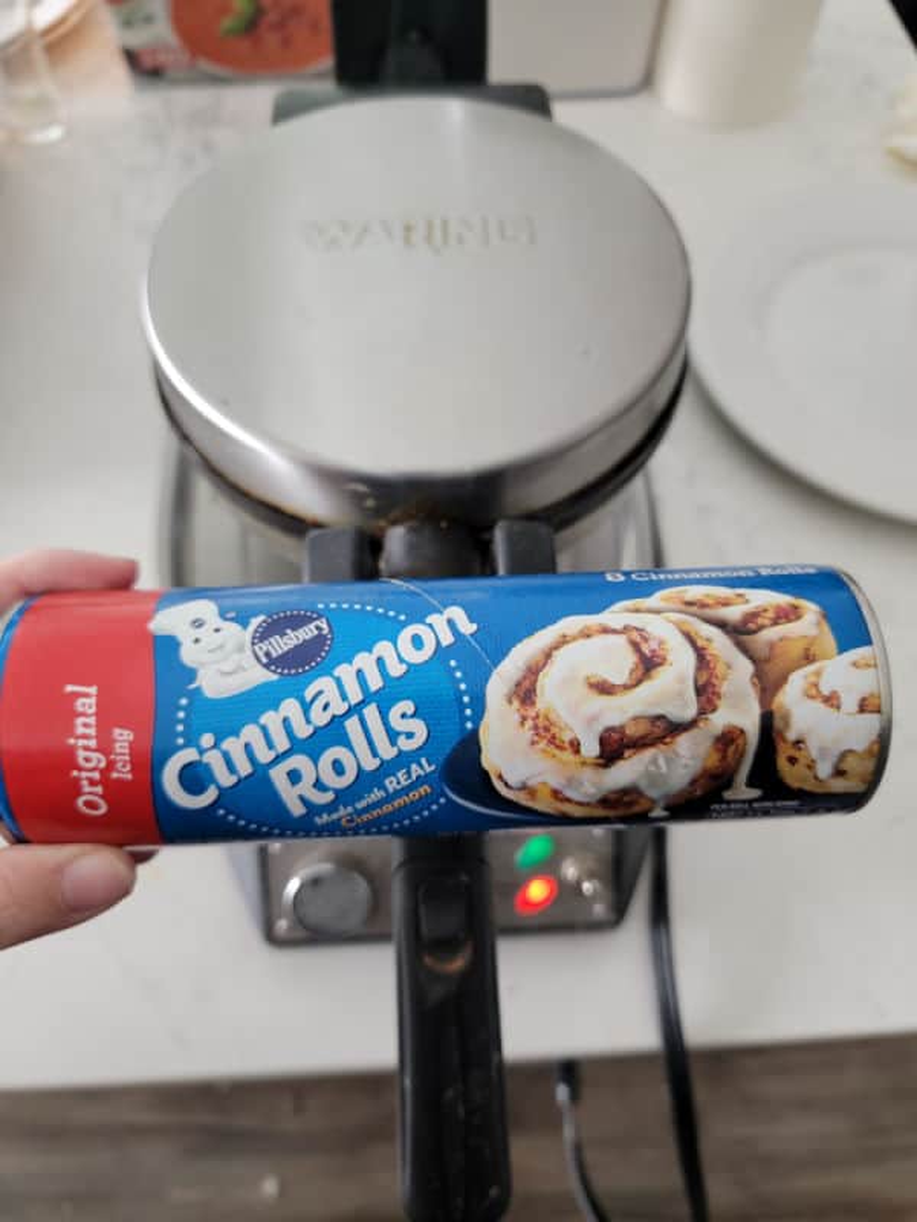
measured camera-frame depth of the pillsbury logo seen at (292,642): 364 mm.
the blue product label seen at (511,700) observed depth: 358 mm.
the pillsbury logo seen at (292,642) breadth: 21 mm.
